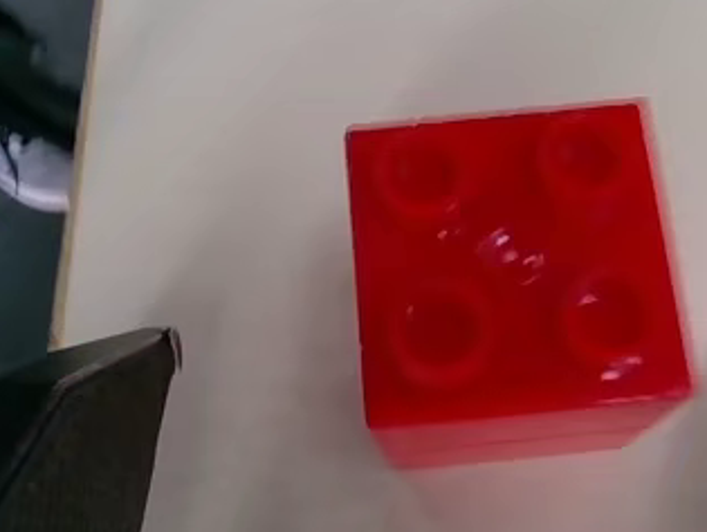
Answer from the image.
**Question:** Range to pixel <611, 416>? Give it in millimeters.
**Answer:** 96 mm

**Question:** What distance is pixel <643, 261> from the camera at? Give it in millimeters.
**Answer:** 89 mm

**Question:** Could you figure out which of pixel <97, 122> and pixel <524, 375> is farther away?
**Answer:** pixel <97, 122>

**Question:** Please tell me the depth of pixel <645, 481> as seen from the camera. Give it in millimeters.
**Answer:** 116 mm

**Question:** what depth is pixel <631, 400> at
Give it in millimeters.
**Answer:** 85 mm

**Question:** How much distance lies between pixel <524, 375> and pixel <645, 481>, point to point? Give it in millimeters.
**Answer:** 41 mm

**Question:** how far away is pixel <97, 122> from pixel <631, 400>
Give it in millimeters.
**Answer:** 112 mm

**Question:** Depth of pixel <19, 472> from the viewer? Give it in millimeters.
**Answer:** 65 mm

